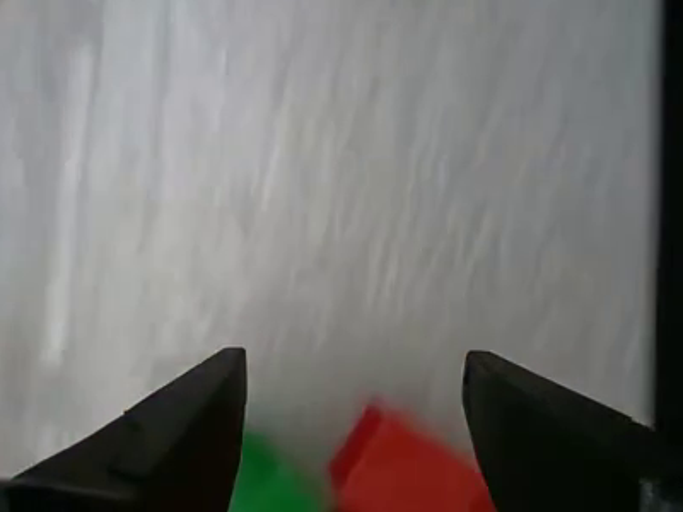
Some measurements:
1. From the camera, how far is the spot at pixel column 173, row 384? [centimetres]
Somewhere near 8.4 centimetres.
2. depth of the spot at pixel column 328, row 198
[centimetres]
The spot at pixel column 328, row 198 sits about 20.7 centimetres away.
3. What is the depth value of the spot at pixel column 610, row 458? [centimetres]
Estimated at 6.6 centimetres.
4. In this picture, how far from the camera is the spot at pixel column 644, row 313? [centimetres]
Around 21.7 centimetres.
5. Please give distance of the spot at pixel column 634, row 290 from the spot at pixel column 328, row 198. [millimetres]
About 120 millimetres.
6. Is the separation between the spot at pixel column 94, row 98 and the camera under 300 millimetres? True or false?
true
